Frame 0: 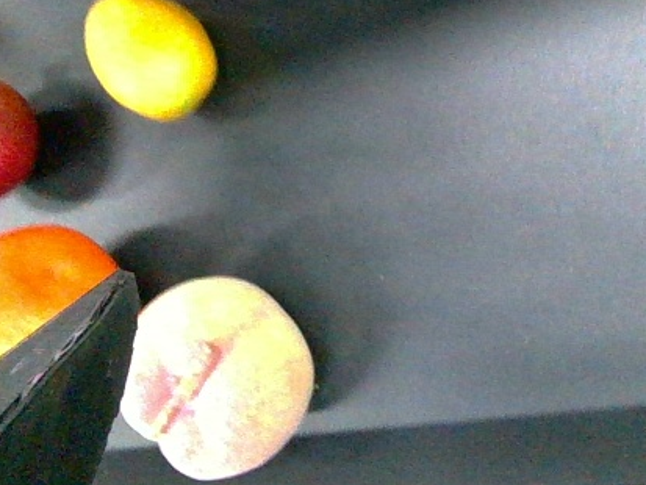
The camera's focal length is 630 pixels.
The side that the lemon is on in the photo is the left.
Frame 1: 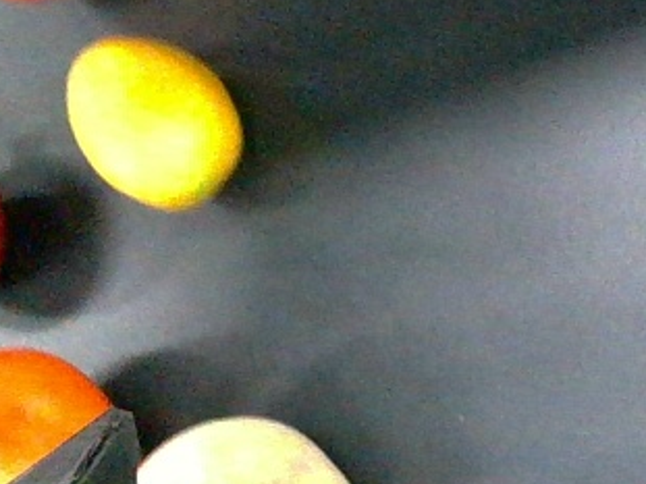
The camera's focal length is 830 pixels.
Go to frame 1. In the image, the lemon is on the left.
